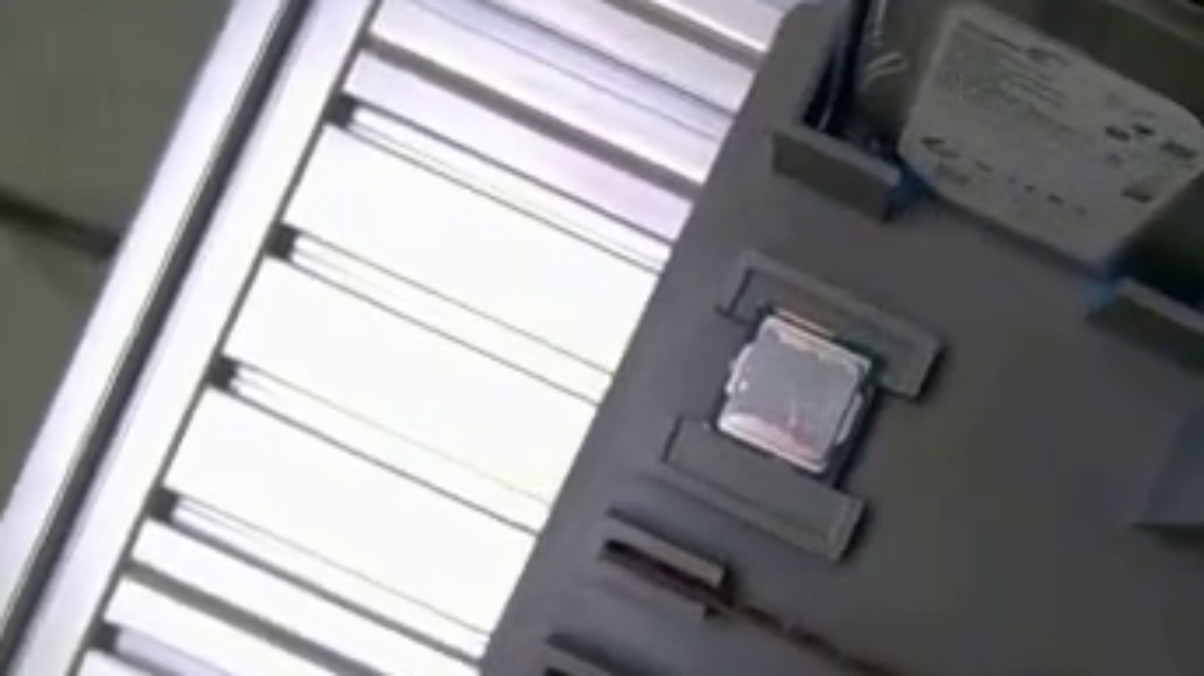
Along the camera's viewing axis, the small square chip located at x=796, y=390 is 35.6 cm out.
Edge to edge, the small square chip located at x=796, y=390 spans 3.6 cm.
